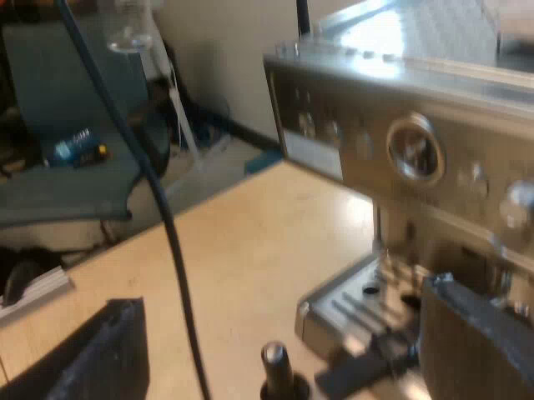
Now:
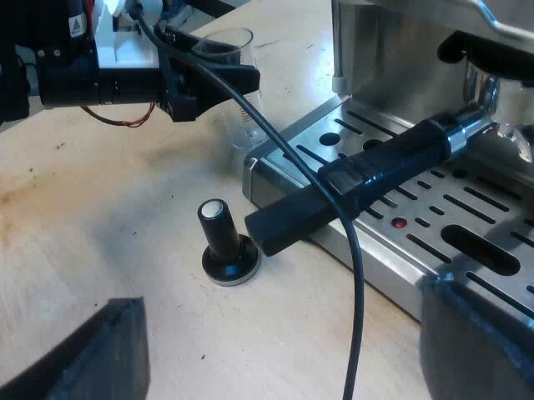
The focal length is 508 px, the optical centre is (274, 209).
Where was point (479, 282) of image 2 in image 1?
out of view
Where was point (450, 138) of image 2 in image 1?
hidden
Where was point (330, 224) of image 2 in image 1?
hidden
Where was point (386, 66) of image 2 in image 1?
[418, 232]
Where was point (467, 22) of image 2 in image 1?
[482, 244]
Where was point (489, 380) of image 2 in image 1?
on the gripper
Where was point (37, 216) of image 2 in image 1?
hidden
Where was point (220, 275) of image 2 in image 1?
out of view
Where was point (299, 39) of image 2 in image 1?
[338, 188]
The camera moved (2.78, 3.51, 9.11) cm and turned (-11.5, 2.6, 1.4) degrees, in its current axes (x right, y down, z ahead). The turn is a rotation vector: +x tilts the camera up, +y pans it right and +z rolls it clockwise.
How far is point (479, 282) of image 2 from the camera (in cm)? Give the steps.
In image 1: out of view, so can't triangulate
Depth ≈ 33.2 cm
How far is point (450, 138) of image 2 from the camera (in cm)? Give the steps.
In image 1: hidden, so can't triangulate
Depth ≈ 27.6 cm
